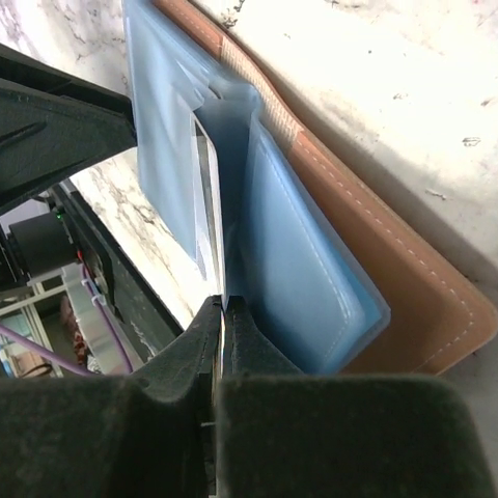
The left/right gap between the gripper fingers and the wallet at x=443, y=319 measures 48 mm right.
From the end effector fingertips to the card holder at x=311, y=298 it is 57 mm.
